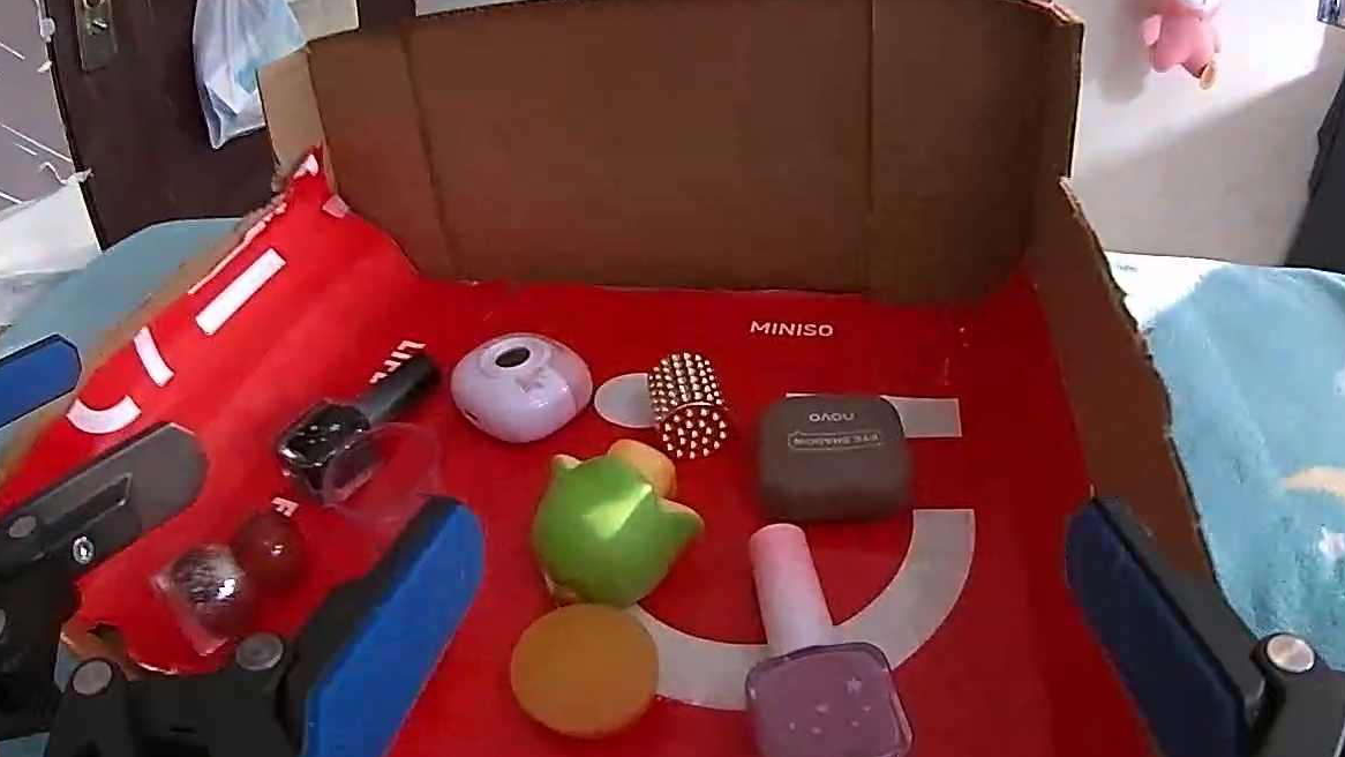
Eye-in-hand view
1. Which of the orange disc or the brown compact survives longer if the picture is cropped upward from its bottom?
the brown compact
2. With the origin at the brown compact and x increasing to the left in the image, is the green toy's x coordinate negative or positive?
positive
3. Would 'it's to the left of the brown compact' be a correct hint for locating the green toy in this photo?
yes
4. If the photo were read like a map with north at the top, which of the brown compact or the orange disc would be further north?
the brown compact
